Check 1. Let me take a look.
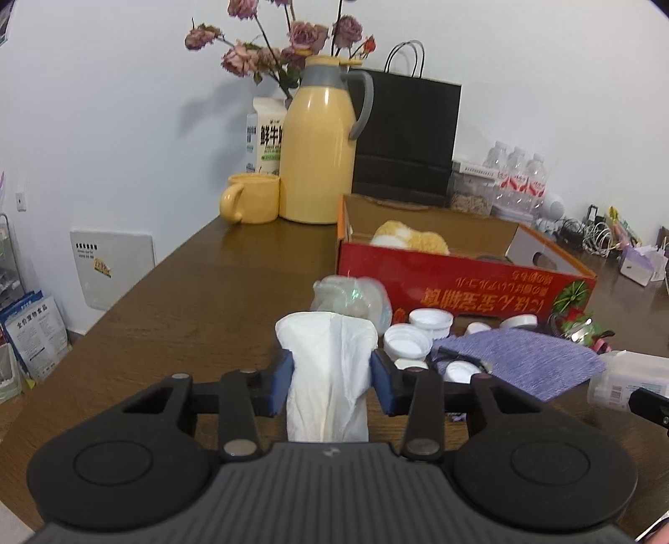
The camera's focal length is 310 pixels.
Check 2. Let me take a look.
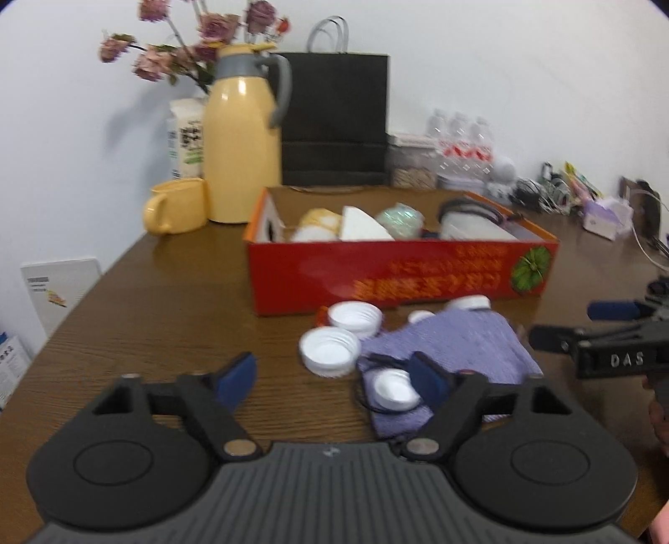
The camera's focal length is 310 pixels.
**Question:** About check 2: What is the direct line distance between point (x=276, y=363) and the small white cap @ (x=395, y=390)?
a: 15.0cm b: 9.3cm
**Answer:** b: 9.3cm

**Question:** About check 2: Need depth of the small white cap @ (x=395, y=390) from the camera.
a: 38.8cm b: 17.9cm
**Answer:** b: 17.9cm

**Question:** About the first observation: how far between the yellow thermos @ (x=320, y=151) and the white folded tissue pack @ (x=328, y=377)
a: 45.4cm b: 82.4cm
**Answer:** a: 45.4cm

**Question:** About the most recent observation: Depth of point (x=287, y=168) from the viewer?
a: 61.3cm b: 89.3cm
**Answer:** a: 61.3cm

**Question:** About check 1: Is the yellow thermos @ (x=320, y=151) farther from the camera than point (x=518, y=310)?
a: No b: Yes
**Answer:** b: Yes

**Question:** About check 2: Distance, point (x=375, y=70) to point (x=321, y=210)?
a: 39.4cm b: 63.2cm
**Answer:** a: 39.4cm

